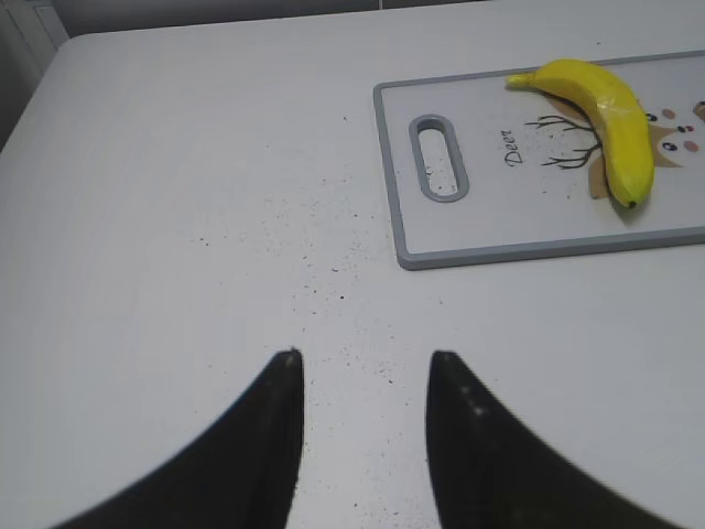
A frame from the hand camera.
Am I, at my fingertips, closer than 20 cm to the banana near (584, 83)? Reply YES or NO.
NO
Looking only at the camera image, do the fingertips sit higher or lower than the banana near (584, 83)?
lower
